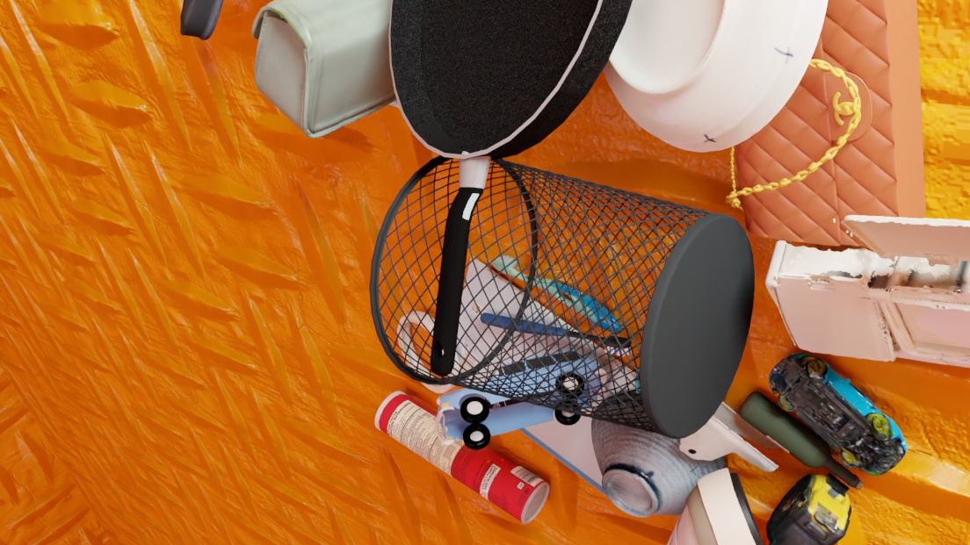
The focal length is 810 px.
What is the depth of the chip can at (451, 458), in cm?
91.2
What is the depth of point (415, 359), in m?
0.856
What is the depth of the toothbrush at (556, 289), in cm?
70.4
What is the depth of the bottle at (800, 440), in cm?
61.9
